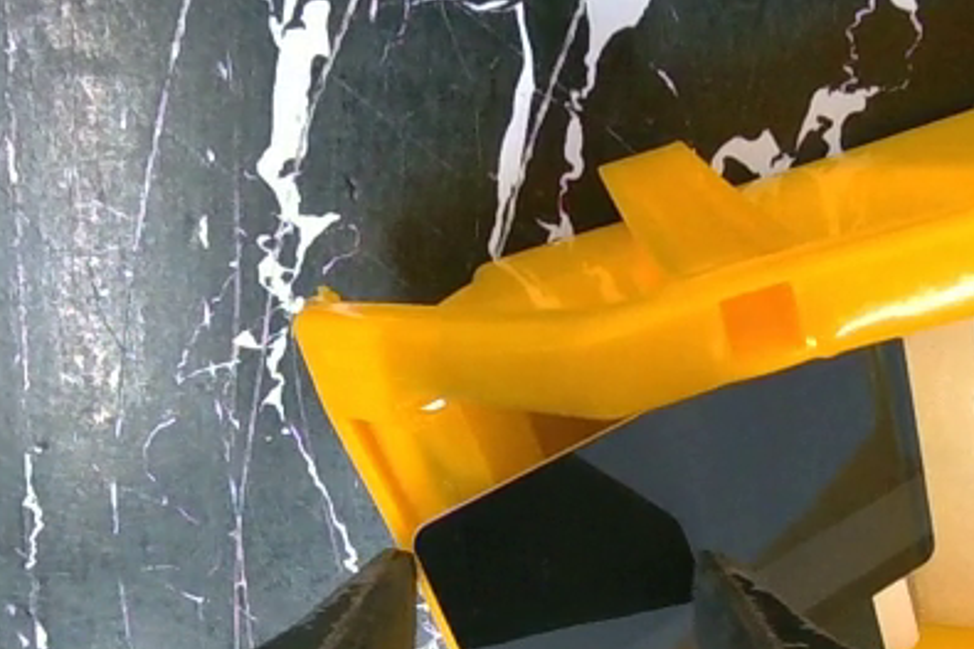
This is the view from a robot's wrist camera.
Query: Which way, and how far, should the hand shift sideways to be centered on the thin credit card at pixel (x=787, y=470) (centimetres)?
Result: 3.7 centimetres to the right, more or less.
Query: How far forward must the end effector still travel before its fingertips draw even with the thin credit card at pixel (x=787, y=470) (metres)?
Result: Approximately 0.018 metres.
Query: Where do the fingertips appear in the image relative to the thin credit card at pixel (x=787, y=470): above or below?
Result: The fingertips appear below the thin credit card at pixel (x=787, y=470) in the image.
